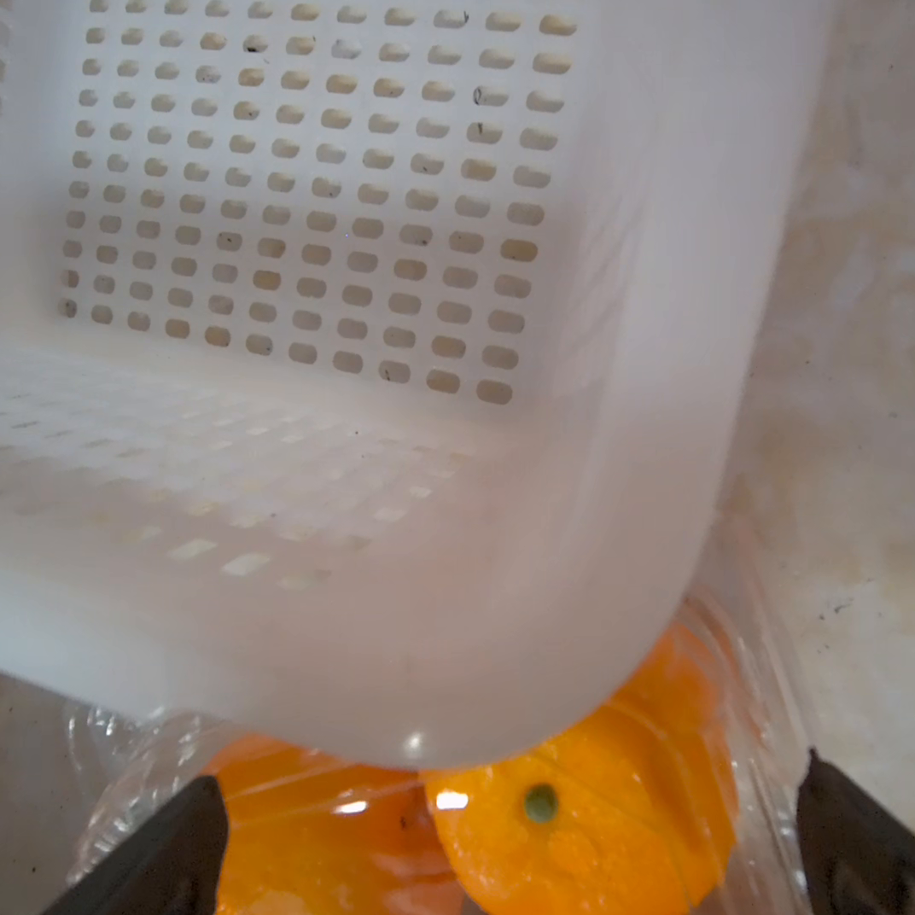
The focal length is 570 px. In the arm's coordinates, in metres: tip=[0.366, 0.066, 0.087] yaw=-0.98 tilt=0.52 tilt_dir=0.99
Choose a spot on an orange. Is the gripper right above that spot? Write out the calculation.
Orange: at (585, 834)
Going straight down, the gripper lands at: (526, 746)
Gap right in the picture ≈ 0.012 m
Gap up in the picture ≈ -0.016 m
Picture right, in the arm's axes = (cos(yaw), sin(yaw)) = (cos(-0.98), sin(-0.98)) = (0.557, -0.830)
Picture up, in the arm's axes = (-sin(yaw), cos(yaw)) = (0.830, 0.557)
Move = gap right × picture right + gap up × picture up = 0.012 × (0.557, -0.830) + (-0.016) × (0.830, 0.557) = (-0.007, -0.019) m
New position = tip + move = (0.366, 0.066) + (-0.007, -0.019) = (0.359, 0.047) m
Distance to move = √((-0.007)² + (-0.019)²) = 0.02025 m
Lined up (within 0.02 m)? 0.02025 ≥ 0.02, so no
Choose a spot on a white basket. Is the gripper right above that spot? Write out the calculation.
White basket: at (215, 326)
Going straight down, the gripper lands at: (526, 746)
Gap right in the picture ≈ -0.118 m
Gap up in the picture ≈ 0.104 m
Picture right, in the arm's axes = (cos(yaw), sin(yaw)) = (cos(-0.98), sin(-0.98)) = (0.557, -0.830)
Picture up, in the arm's axes = (-sin(yaw), cos(yaw)) = (0.830, 0.557)
Move = gap right × picture right + gap up × picture up = -0.118 × (0.557, -0.830) + 0.104 × (0.830, 0.557) = (0.021, 0.156) m
New position = tip + move = (0.366, 0.066) + (0.021, 0.156) = (0.387, 0.222) m
Distance to move = √(0.021² + 0.156²) = 0.157 m
Lined up (within 0.02 m)? 0.157 ≥ 0.02, so no
